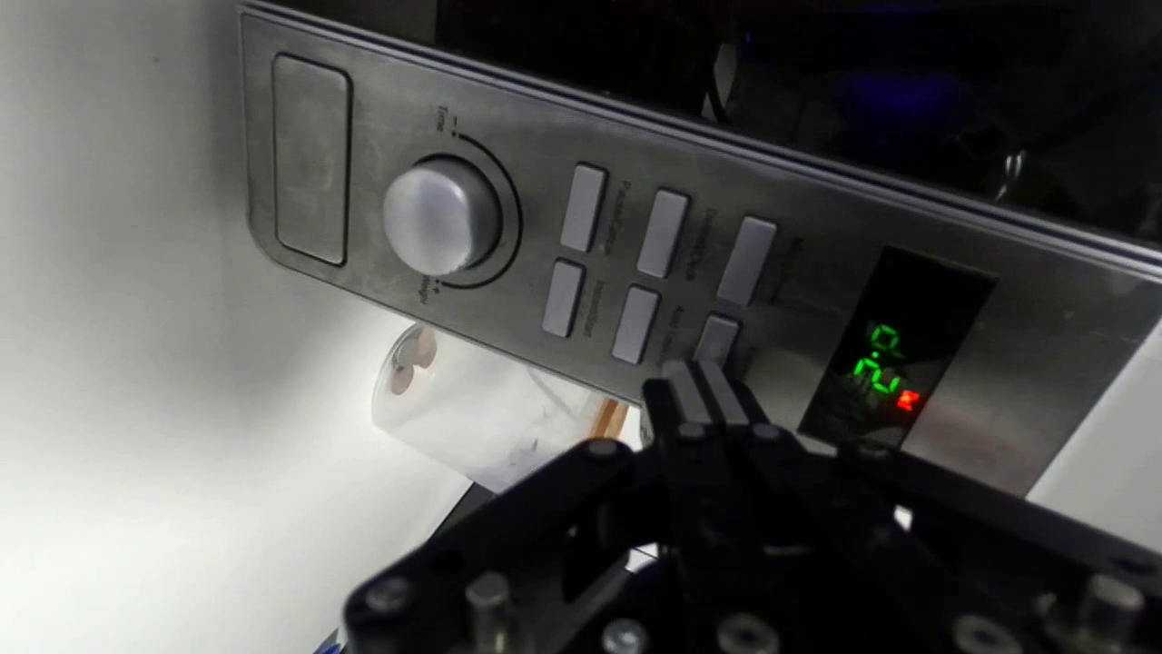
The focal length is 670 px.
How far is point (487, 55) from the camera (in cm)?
17.7
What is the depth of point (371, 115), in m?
0.194
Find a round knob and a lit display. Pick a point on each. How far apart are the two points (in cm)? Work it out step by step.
Round knob: at (439, 216), depth ≈ 18.4 cm
Lit display: at (893, 351), depth ≈ 16.4 cm
Gap in the image plane ≈ 12.2 cm
Depth gap = 18.4 - 16.4 = 2.0 cm
Distance = √(gap in the image plane² + depth gap²) = √(12.2² + 2.0²) = 12.4 cm
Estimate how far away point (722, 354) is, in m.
0.180
